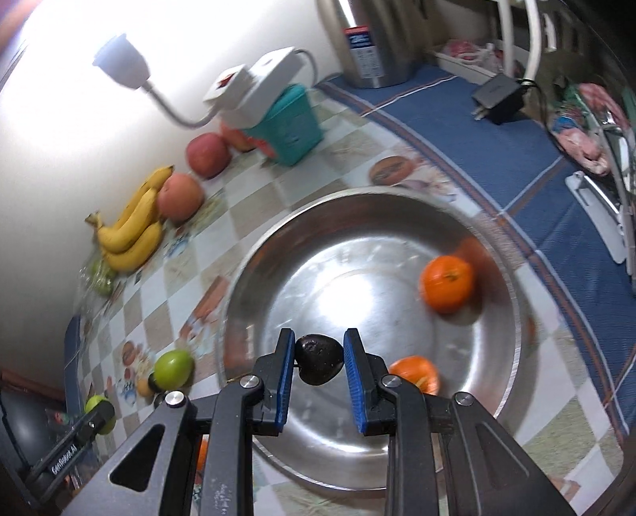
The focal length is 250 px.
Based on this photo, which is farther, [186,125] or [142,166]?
[142,166]

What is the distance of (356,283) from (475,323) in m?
0.10

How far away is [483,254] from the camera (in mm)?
146

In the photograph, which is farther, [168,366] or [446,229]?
[168,366]

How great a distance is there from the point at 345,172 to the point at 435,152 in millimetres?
105

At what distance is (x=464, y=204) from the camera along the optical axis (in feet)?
0.63

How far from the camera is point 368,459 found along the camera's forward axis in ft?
0.42

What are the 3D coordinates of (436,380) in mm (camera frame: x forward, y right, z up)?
(127, 76, -76)

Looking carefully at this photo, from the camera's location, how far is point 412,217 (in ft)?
0.61

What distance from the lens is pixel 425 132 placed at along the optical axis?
0.24m

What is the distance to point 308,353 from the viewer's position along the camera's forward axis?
120mm

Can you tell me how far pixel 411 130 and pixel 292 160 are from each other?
0.15 m

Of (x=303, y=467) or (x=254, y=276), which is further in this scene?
(x=254, y=276)

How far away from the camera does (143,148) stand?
333 millimetres

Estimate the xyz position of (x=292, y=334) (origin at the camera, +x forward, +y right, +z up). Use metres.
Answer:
(0.113, -0.012, -0.037)

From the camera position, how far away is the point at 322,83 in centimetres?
38.8

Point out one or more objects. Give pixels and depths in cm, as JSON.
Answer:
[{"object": "steel bowl", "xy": [513, 329], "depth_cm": 11.6}, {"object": "small dark wrinkled fruit", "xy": [318, 358], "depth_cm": 11.9}]

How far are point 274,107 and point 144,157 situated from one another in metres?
0.30
